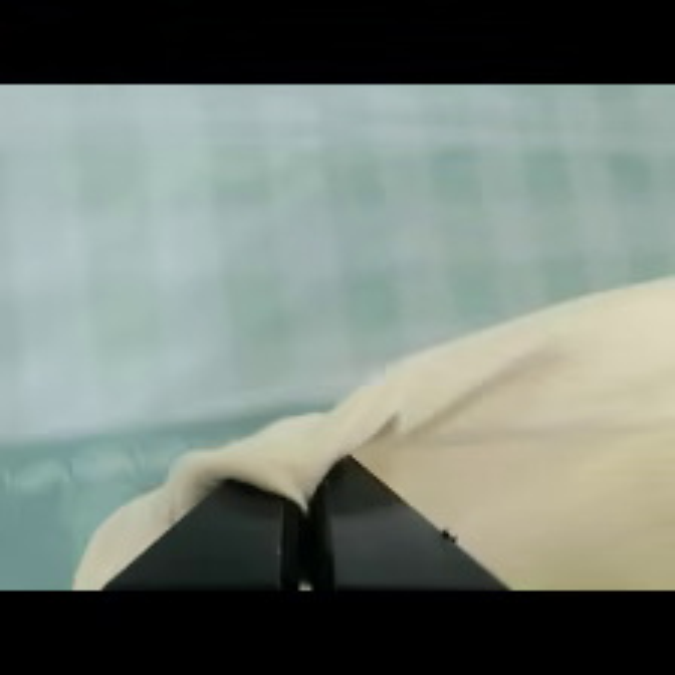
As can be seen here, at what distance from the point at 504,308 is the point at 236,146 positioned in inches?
8.20

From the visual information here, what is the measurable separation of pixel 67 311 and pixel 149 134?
119 mm

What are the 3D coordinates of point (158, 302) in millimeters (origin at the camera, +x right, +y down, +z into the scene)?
(-90, -27, 417)

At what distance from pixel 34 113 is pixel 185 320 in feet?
0.48

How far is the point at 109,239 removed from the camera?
414mm

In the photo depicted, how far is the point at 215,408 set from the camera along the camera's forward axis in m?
0.42

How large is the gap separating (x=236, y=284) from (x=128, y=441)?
11.1cm

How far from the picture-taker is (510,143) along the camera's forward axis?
0.52 metres

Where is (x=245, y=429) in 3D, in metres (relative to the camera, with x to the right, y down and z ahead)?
(-0.040, 0.047, 0.420)

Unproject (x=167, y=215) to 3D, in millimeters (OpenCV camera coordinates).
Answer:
(-87, -79, 427)

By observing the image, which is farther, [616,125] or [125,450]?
[616,125]

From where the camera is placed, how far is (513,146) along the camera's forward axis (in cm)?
51.9

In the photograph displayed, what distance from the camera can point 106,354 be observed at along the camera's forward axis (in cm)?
40.2

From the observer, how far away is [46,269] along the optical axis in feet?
1.31

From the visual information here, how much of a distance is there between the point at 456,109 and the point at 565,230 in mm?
116

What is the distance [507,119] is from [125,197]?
0.28 m

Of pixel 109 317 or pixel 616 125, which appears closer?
pixel 109 317

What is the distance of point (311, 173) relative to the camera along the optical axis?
18.21 inches

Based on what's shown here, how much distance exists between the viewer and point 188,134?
0.44m

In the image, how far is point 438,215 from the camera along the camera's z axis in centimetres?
48.9
